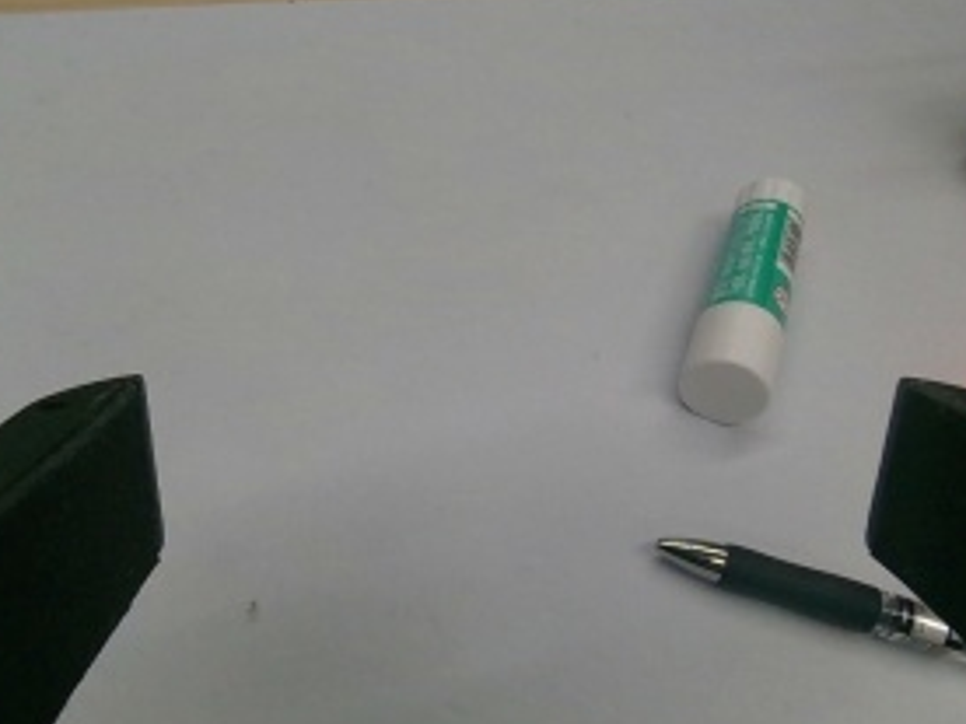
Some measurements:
I need the width of the glue stick near (729, 362). In cm, please. Format: JSON -> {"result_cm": 2.2}
Along the viewing direction, how far away is the glue stick near (729, 362) in cm? Format: JSON -> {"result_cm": 20.9}
